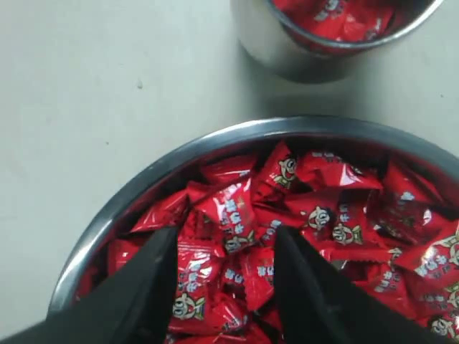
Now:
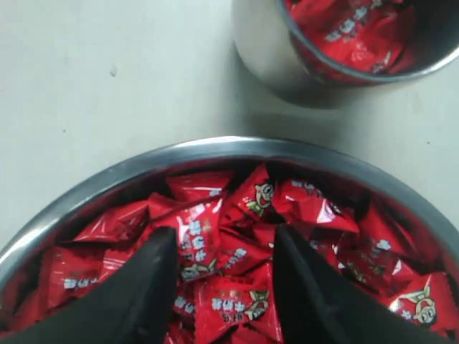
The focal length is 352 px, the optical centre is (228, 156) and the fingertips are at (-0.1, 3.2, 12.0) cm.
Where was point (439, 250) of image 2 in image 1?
out of view
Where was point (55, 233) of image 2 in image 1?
[113, 229]
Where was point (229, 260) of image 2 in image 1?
[266, 231]
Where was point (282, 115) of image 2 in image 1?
[295, 94]
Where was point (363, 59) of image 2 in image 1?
[354, 30]
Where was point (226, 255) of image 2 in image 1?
[263, 227]
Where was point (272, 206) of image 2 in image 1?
[297, 178]
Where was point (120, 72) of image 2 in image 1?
[145, 84]
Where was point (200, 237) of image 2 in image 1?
[236, 213]
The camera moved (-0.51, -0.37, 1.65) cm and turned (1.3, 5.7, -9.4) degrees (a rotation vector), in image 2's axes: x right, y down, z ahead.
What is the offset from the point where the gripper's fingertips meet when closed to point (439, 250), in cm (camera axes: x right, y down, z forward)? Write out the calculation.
Same point in image 1: out of view, so can't triangulate
Estimated depth ≈ 14.7 cm
Right of the camera = (x − centre x) × depth / focal length = (439 − 228) × 14.7 / 352 = 8.8 cm
Down from the camera = (y − centre y) × depth / focal length = (250 − 156) × 14.7 / 352 = 3.9 cm
From the fingertips = (right, down, depth) − fingertips = (8.8, 3.9, 14.7) − (-0.1, 3.2, 12.0) = (8.9, 0.7, 2.7) cm
Between the fingers? no
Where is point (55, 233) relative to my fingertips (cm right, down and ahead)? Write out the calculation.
Same point in image 1: (113, 229)
Lens distortion: small
Corrected for the turn = (113, 229) rotated by (-1.3, -5.7, 9.4) degrees = (61, 217)
Parallax in y = 217 − 233 = -16 px
Pixels from centre = 217 − 156 = 61 px
Depth = (focal length × move down − pixels from centre × move ahead) / parallax = (352 × (-0.37) − 61 × 1.65) / (-16) = (-130.24 − 100.65) / (-16) = -230.89 / (-16) = 14.4 cm
Right of the camera = (x − centre x) × depth / focal length = (55 − 228) × 14.4 / 352 = -7.1 cm
Down from the camera = (y − centre y) × depth / focal length = (233 − 156) × 14.4 / 352 = 3.1 cm
From the fingertips = (right, down, depth) − fingertips = (-7.1, 3.1, 14.4) − (-0.1, 3.2, 12.0) = (-7.0, -0.1, 2.4) cm
Between the fingers? no
